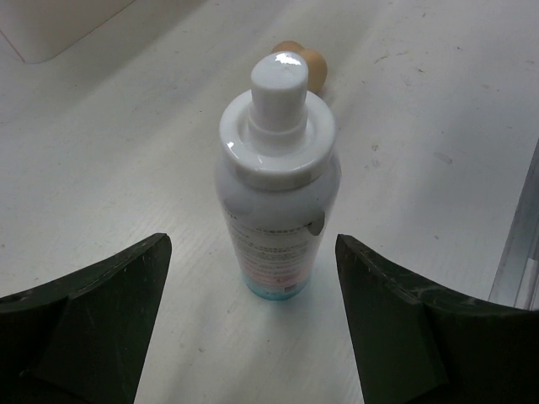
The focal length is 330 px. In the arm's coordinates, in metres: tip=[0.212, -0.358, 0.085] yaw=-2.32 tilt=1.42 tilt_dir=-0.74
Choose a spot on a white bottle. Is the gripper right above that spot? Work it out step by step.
White bottle: at (278, 170)
Going straight down, the gripper lands at: (251, 242)
Gap right in the picture ≈ 0.010 m
Gap up in the picture ≈ -0.008 m (measured parallel to the ground, though from here the point appears above the landing spot)
Picture right, in the arm's axes = (cos(yaw), sin(yaw)) = (cos(-2.32), sin(-2.32)) = (-0.681, -0.732)
Picture up, in the arm's axes = (-sin(yaw), cos(yaw)) = (0.732, -0.681)
Move = gap right × picture right + gap up × picture up = 0.010 × (-0.681, -0.732) + (-0.008) × (0.732, -0.681) = (-0.013, -0.002) m
Goal = tip + move = (0.212, -0.358) + (-0.013, -0.002) = (0.199, -0.360) m
Distance to move = √((-0.013)² + (-0.002)²) = 0.013 m
Lined up (within 0.02 m)? 0.013 < 0.02, so yes
